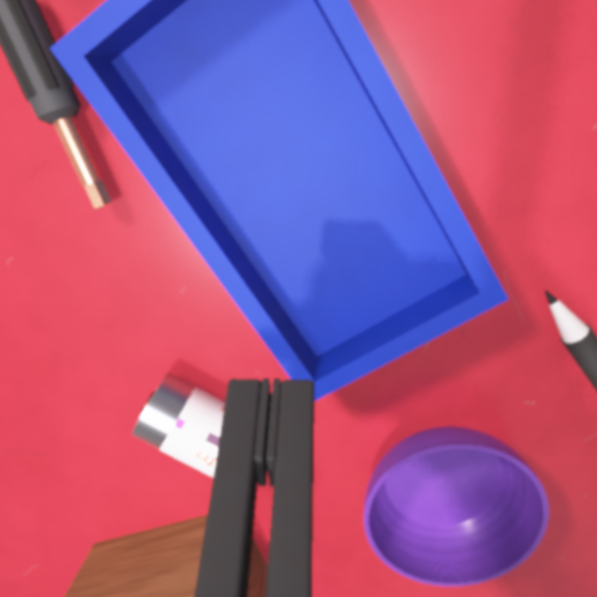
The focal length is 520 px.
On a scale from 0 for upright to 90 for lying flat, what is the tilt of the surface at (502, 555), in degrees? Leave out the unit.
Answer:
7
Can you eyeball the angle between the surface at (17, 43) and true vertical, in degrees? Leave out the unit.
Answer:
83
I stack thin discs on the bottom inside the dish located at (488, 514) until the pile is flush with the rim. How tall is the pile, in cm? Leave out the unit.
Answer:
2.8
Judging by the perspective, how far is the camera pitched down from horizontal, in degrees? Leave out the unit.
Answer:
69
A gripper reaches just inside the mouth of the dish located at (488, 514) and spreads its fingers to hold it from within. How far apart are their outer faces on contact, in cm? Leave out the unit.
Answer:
8.0
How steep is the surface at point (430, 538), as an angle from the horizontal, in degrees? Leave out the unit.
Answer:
57
